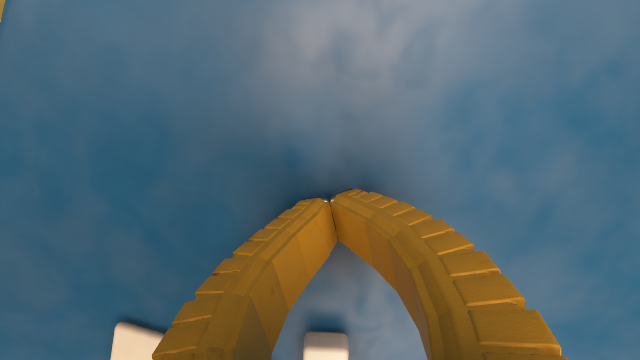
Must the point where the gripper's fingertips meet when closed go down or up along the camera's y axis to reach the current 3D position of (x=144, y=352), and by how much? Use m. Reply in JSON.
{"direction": "down", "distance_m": 0.101}

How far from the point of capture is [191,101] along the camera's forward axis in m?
0.150

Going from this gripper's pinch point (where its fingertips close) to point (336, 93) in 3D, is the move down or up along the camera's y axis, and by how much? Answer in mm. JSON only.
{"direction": "up", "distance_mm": 67}

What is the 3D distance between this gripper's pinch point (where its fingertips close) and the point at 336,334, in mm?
88

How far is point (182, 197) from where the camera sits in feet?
0.551

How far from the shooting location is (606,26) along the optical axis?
5.24 inches

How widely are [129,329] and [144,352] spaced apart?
2.0 centimetres

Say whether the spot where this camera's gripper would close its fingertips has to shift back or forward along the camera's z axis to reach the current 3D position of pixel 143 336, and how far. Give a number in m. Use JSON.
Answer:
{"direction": "forward", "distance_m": 0.026}

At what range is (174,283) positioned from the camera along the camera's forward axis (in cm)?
18.7

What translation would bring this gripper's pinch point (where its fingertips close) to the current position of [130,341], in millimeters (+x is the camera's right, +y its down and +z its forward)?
(-141, 92, 27)

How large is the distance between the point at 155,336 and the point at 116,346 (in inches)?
1.17

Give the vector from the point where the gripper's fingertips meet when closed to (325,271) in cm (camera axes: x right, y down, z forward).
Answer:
(-0.5, 3.8, 1.3)

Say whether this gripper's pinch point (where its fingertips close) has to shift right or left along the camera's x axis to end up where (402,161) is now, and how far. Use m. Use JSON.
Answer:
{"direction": "right", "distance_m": 0.038}

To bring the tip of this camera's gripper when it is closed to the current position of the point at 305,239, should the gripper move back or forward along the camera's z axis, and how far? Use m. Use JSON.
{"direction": "back", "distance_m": 0.036}

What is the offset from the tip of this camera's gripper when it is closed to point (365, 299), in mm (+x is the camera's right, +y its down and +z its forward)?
(22, 59, 19)

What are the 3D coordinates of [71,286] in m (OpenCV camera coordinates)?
(-0.172, 0.074, 0.191)

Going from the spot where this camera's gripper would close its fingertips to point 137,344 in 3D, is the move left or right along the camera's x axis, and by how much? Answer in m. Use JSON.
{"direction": "left", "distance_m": 0.137}

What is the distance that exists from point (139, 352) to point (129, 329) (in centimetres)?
1.9

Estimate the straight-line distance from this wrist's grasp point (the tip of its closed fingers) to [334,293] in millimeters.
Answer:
58

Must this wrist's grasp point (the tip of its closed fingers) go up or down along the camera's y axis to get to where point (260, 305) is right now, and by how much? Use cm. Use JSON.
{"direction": "down", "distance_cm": 2.2}
